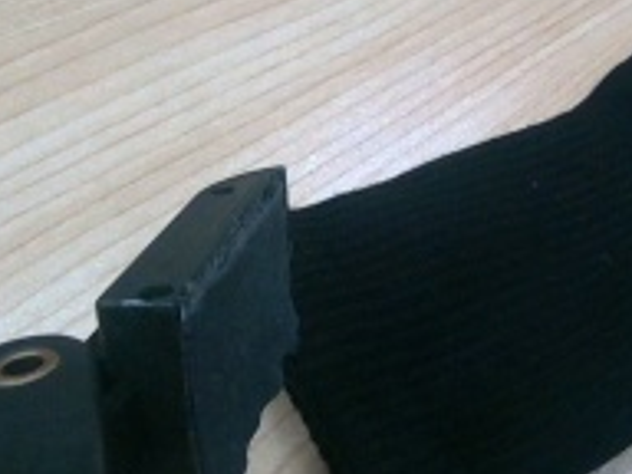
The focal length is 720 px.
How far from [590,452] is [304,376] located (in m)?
0.052

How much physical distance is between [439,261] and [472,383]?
0.026m

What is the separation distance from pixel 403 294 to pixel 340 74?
0.066 m

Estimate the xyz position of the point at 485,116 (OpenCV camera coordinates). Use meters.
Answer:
(0.042, -0.030, 0.171)

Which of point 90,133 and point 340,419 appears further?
point 90,133

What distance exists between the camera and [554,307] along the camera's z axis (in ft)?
0.448

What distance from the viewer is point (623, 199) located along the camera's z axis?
0.154m

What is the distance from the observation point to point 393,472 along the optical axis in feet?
0.385

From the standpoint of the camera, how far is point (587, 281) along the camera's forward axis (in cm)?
14.1

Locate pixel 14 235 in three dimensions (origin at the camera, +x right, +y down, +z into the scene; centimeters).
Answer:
(-5.6, -0.1, 14.7)

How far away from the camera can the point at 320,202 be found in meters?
0.152

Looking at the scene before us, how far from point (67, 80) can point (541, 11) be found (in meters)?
0.127

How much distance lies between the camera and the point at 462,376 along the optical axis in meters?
0.128

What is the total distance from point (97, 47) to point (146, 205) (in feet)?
0.164

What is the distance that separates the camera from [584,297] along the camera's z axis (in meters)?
0.138

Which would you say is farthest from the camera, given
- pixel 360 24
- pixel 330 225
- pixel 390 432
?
pixel 360 24

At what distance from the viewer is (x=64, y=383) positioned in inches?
2.69

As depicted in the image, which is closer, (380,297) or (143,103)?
(380,297)

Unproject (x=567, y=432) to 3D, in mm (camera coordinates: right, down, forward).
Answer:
(45, 35, 122)

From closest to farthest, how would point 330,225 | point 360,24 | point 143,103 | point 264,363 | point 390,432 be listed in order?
1. point 264,363
2. point 390,432
3. point 330,225
4. point 143,103
5. point 360,24

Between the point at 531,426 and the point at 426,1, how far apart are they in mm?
125

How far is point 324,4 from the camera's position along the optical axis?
0.633 ft

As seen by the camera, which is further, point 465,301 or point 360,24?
point 360,24
